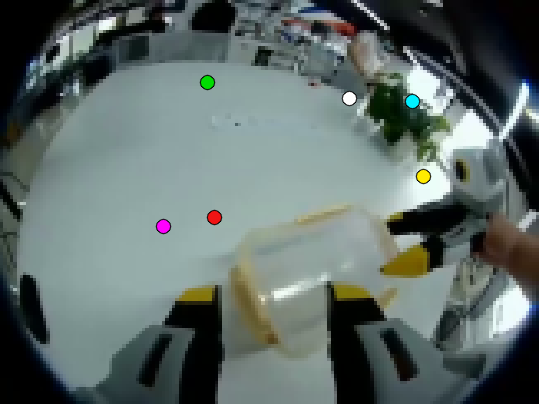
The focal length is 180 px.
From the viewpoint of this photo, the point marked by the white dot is 90.2 centimetres away.
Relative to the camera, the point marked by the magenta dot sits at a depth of 17.4 centimetres.
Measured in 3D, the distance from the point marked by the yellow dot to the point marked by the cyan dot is 41.4 centimetres.
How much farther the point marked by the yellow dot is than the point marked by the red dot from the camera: 42.5 centimetres.
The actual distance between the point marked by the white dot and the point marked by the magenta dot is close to 115.9 centimetres.
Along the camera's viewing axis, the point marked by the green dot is 42.0 centimetres out.
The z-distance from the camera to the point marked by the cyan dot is 38.8 centimetres.
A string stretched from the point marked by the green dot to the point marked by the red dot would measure 45.1 centimetres.
